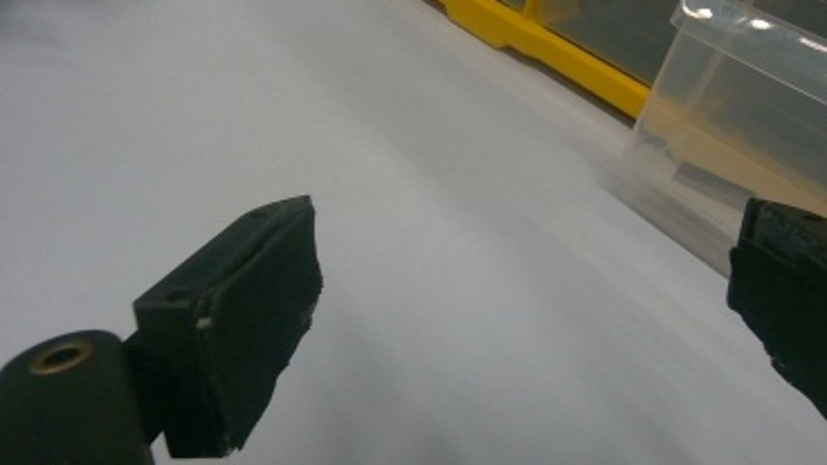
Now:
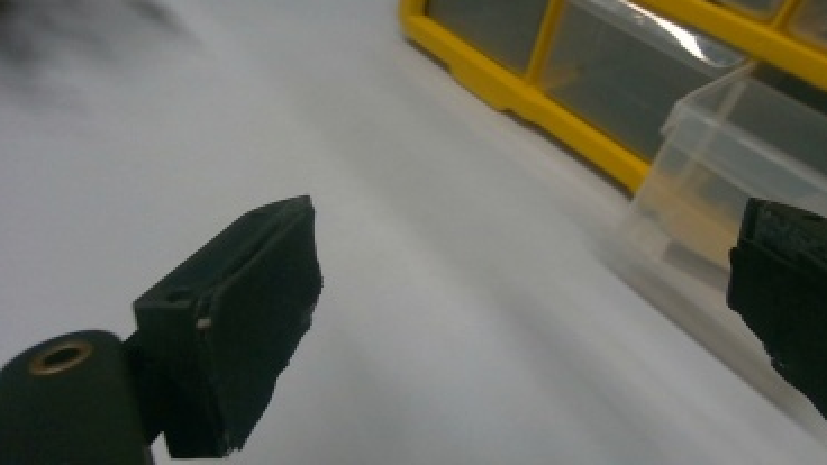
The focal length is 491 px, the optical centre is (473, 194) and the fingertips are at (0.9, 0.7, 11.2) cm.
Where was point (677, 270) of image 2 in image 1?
[688, 189]
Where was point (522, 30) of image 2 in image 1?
out of view
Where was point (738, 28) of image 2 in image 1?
out of view
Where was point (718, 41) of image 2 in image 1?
out of view
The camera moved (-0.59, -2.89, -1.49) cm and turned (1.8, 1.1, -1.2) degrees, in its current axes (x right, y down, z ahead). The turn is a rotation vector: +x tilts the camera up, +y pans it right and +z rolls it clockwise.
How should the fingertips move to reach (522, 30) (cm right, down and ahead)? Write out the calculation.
Same point in image 1: out of view, so can't triangulate
Estimated depth ≈ 33.0 cm
Right of the camera = (x - centre x) × depth / focal length = (522 - 473) × 33.0 / 491 = 3.3 cm
Down from the camera = (y - centre y) × depth / focal length = (30 - 194) × 33.0 / 491 = -11.0 cm
From the fingertips = (right, down, depth) - fingertips = (3.3, -11.0, 33.0) - (0.9, 0.7, 11.2) = (2.4, -11.7, 21.8) cm
Would the fingertips close on that exact spot? no
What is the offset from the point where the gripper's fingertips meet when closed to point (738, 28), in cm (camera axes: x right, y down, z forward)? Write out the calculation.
Same point in image 1: out of view, so can't triangulate
Estimated depth ≈ 23.2 cm
Right of the camera ≈ 12.7 cm
Down from the camera ≈ -8.0 cm
From the fingertips = (right, down, depth) - fingertips = (12.7, -8.0, 23.2) - (0.9, 0.7, 11.2) = (11.8, -8.7, 12.0) cm
Would the fingertips close on that exact spot? no
